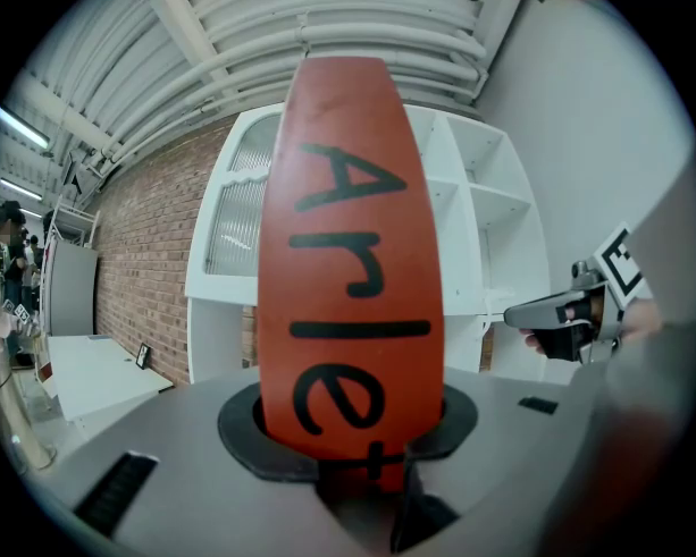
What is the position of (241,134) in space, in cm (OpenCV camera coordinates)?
(-33.8, -45.7, 39.2)

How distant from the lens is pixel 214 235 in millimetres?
357

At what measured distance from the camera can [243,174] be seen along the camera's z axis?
14.45 inches

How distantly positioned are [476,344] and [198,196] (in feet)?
4.42

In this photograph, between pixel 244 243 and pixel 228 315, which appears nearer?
pixel 244 243

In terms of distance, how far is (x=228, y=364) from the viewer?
0.47 m

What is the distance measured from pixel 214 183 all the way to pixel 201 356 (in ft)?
1.58

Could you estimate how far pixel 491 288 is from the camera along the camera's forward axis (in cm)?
56.1

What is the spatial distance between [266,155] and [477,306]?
64.7cm

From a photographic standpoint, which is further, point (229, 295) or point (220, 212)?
point (220, 212)

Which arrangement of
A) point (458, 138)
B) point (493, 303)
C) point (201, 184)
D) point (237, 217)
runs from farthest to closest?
point (201, 184)
point (458, 138)
point (237, 217)
point (493, 303)

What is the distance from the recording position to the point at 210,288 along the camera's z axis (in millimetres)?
335

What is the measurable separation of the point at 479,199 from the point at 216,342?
2.900 ft

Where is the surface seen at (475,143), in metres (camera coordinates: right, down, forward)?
(0.492, -0.523, 0.465)

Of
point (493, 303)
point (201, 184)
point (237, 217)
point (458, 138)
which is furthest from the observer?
point (201, 184)

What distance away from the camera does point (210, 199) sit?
362 millimetres

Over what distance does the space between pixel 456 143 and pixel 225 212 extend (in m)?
0.82

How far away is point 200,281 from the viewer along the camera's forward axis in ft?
1.11

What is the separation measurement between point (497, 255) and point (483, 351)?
0.39 m

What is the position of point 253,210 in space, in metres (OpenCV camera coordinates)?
(-0.222, -0.161, 0.359)

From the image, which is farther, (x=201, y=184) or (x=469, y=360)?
(x=201, y=184)

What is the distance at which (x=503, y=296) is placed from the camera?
357 mm

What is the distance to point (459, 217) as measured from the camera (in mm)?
374
